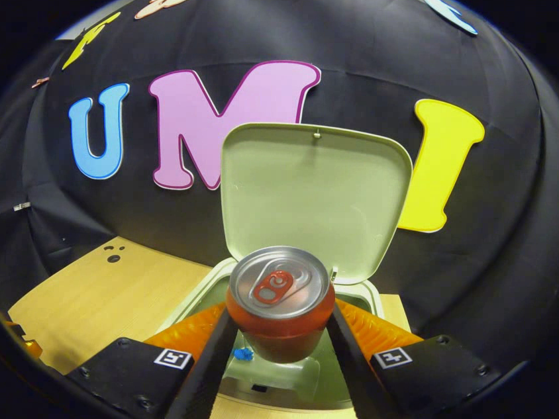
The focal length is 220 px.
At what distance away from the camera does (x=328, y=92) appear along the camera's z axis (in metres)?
0.293

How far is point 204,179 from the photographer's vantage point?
1.385 feet

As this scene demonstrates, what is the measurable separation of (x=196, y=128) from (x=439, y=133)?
0.450 meters

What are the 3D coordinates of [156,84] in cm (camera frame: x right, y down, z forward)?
(-26.5, -30.8, 32.5)

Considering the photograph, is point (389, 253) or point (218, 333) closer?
point (218, 333)

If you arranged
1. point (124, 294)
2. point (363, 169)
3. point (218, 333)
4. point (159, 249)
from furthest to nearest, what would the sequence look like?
point (159, 249) → point (124, 294) → point (363, 169) → point (218, 333)

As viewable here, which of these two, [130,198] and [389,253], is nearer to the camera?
[389,253]

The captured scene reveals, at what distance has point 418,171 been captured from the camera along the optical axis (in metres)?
0.320

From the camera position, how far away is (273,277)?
0.352 ft

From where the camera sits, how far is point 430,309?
0.476 m

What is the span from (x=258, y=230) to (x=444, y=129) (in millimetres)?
363

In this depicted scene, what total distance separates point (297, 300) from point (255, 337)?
3.8 cm

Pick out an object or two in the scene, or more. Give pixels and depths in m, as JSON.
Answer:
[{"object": "red pop can", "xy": [281, 306], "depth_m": 0.092}, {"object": "lid", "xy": [315, 200], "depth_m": 0.208}]

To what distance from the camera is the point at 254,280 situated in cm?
10.6

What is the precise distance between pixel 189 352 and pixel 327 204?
7.14 inches

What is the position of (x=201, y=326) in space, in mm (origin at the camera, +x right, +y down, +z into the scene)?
(-44, 73, 96)

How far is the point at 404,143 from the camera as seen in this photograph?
11.98 inches

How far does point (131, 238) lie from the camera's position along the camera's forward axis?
2.220 ft
